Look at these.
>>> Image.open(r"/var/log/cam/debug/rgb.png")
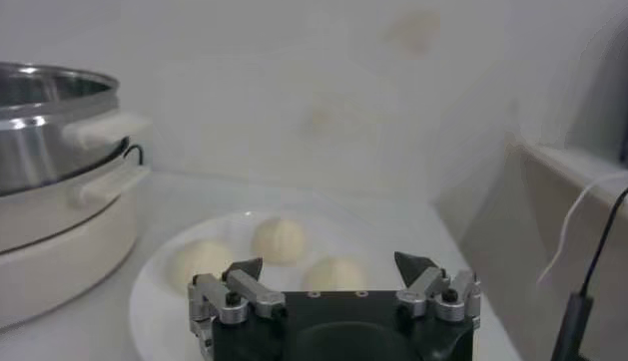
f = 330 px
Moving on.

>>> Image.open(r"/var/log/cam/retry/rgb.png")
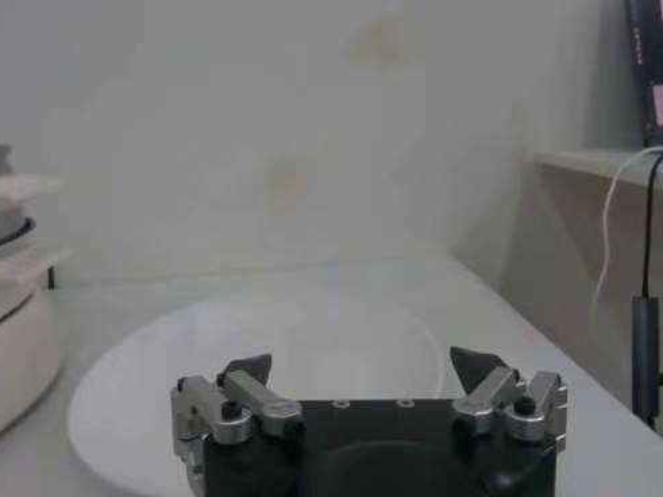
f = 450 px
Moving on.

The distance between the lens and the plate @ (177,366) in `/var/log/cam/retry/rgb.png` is 0.44m.
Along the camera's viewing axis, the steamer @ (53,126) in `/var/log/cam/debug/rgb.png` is 0.30m out.
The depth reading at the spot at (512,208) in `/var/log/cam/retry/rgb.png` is 0.72m.
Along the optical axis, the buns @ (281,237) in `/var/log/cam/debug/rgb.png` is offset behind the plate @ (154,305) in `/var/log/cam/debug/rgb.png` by 0.11m.
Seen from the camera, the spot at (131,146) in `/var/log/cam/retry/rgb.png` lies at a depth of 0.63m.
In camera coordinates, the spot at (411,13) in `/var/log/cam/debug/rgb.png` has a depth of 0.56m.
